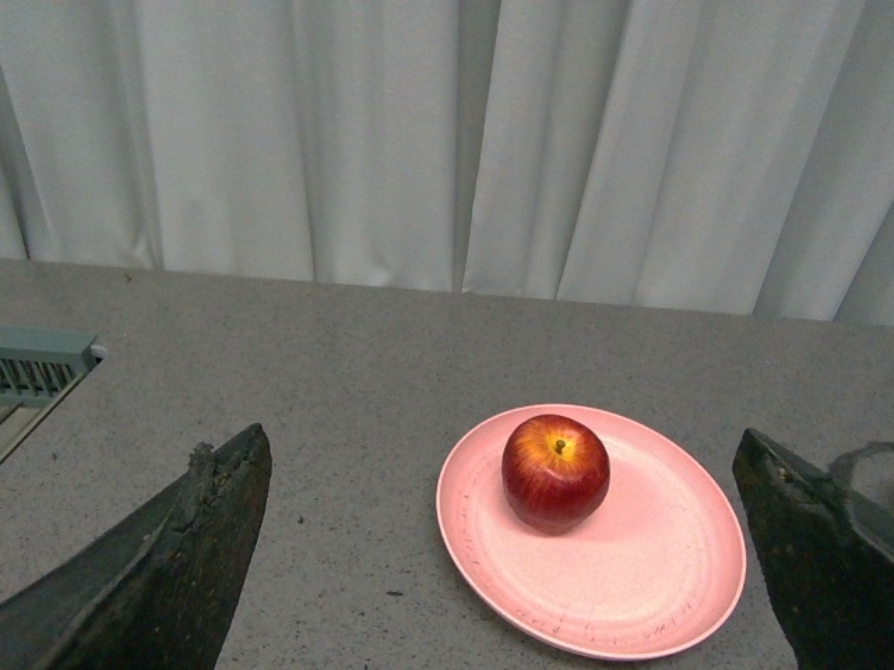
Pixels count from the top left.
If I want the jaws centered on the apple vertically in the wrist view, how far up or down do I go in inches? down 8.0 inches
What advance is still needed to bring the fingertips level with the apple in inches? 8.4 inches
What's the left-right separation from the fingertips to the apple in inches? right 2.6 inches
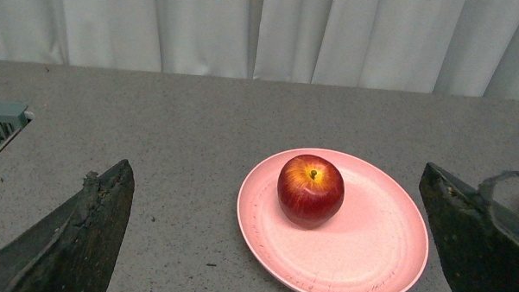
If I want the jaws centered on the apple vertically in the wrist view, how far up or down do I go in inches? down 8.1 inches
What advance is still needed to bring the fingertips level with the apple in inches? 8.3 inches
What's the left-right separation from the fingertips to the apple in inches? right 2.7 inches
